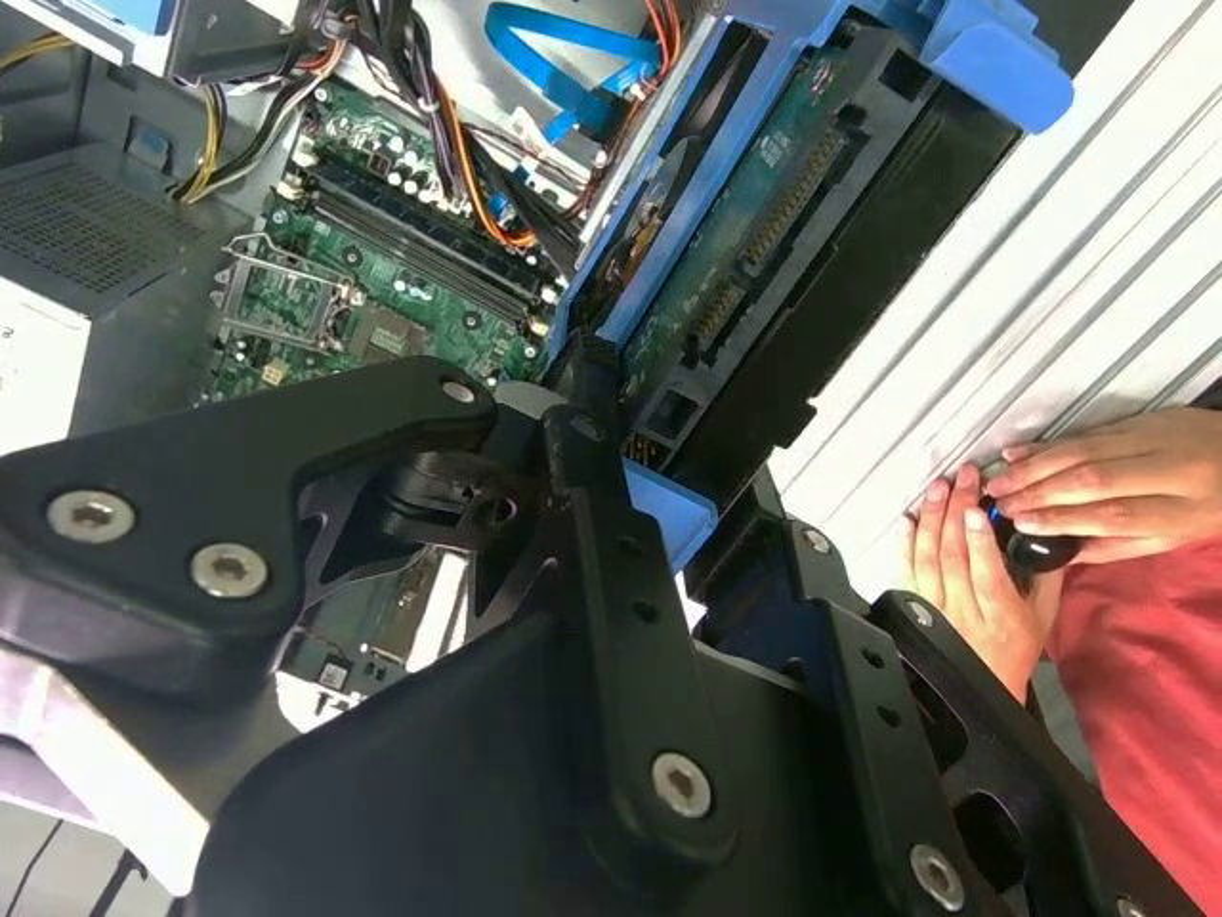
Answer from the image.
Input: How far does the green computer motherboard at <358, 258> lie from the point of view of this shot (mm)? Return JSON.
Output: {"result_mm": 430}
